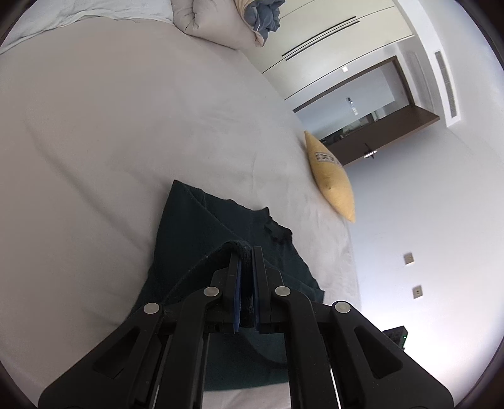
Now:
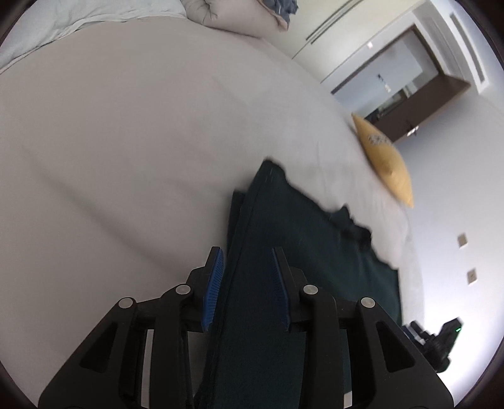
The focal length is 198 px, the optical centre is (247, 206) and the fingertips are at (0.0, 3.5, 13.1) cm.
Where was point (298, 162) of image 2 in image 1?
[229, 168]
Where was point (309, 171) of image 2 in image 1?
[238, 176]
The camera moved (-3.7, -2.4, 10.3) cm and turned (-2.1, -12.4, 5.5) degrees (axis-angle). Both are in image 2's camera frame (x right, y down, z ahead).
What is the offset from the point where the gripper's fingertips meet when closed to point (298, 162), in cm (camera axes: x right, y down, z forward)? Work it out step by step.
Same point in image 1: (229, 168)
Lens distortion: too large to triangulate
Estimated depth ≈ 31.9 cm
Right of the camera ≈ 8.7 cm
Down from the camera ≈ -7.4 cm
From the fingertips = (right, down, depth) − fingertips = (8.7, -7.4, 31.9) − (0.0, 3.5, 13.1) = (8.7, -10.9, 18.8) cm
Between the fingers? no
